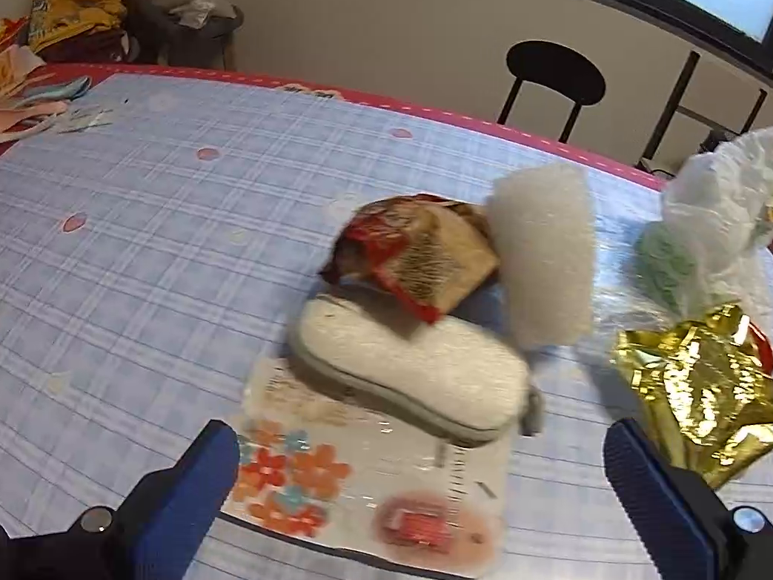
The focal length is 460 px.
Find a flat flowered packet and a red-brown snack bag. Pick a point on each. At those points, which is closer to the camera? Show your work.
Flat flowered packet: pixel (379, 490), depth ≈ 23.3 cm
Red-brown snack bag: pixel (422, 251), depth ≈ 27.9 cm
Comparison: 23.3 < 27.9
Closer: flat flowered packet
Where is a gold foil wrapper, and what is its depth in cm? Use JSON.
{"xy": [708, 386], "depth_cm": 26.7}
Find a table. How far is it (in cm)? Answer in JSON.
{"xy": [125, 238], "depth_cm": 33.1}
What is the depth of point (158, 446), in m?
0.228
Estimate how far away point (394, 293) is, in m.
0.272
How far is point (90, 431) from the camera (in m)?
0.220
